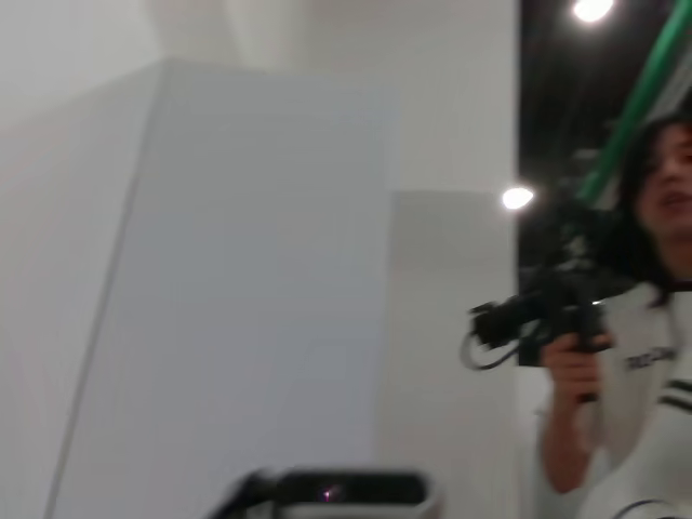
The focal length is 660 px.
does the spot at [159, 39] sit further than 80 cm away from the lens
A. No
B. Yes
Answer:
B
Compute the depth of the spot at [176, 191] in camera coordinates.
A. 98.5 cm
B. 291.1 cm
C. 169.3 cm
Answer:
A
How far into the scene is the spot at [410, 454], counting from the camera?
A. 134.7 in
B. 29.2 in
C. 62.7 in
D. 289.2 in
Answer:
C
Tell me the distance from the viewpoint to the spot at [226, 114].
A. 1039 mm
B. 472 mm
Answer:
A
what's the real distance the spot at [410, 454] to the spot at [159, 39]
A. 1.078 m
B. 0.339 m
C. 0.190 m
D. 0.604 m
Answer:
A
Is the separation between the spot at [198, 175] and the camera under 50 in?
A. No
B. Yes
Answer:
B
